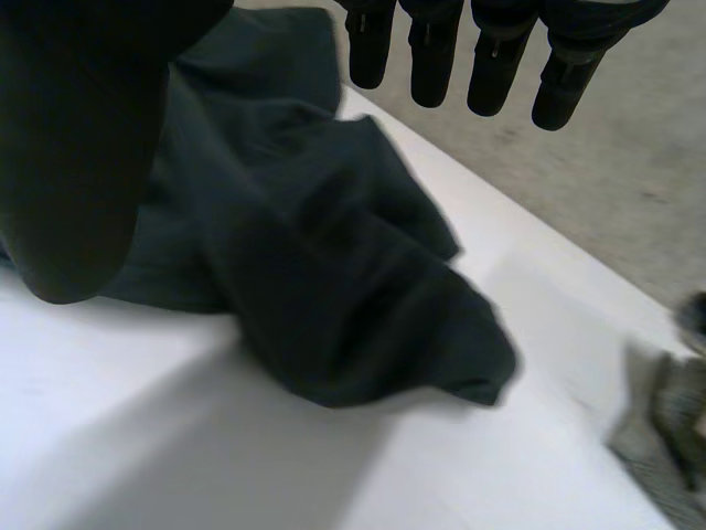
pixel (131, 501) depth estimate (cm): 14.6
measured depth of pixel (458, 120) (cm): 66.8
viewer distance to pixel (455, 145) (cm): 68.2
pixel (676, 172) z-depth (cm): 55.6
distance camera to pixel (608, 268) (cm): 62.3
